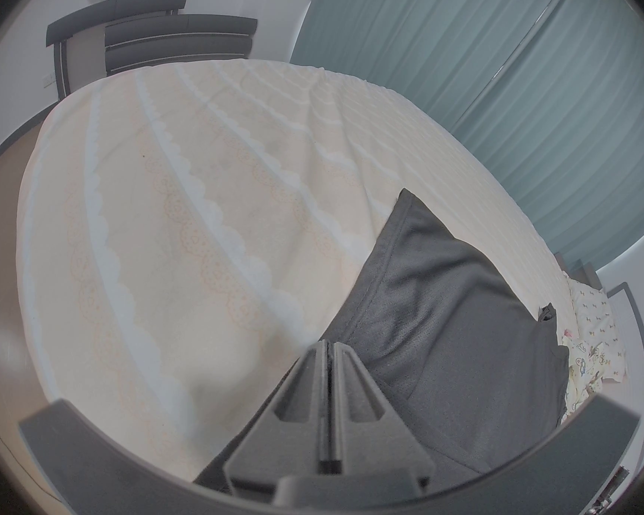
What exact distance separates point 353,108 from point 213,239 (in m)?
0.434

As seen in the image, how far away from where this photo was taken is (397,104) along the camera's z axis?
628mm

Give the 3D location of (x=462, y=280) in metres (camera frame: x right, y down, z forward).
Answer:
(0.149, 0.026, 0.178)

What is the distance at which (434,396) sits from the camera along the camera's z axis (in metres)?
0.112

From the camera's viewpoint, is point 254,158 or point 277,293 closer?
point 277,293

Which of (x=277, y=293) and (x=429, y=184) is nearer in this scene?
(x=277, y=293)

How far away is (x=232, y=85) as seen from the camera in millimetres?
241

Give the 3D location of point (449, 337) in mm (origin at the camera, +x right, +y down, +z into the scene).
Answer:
(110, 71, 143)

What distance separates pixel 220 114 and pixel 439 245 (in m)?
0.304

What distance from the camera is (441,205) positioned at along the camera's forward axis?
0.268 meters

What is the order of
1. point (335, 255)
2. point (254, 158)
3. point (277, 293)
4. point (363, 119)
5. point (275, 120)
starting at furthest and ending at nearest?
1. point (363, 119)
2. point (275, 120)
3. point (254, 158)
4. point (335, 255)
5. point (277, 293)

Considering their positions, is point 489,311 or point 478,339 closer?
point 478,339

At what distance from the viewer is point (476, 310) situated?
17.4 cm

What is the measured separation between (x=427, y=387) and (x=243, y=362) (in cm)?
12.5

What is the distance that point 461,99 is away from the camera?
0.851m

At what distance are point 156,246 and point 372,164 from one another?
0.254 m

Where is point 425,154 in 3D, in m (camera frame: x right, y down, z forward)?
(0.239, -0.236, 0.377)

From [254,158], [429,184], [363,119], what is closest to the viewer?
[254,158]

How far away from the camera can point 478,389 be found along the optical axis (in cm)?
12.7

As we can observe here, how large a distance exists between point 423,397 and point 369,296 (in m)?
0.085

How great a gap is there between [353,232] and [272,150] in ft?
0.399

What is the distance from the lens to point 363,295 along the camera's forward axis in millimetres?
133

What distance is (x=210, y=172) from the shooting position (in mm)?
141
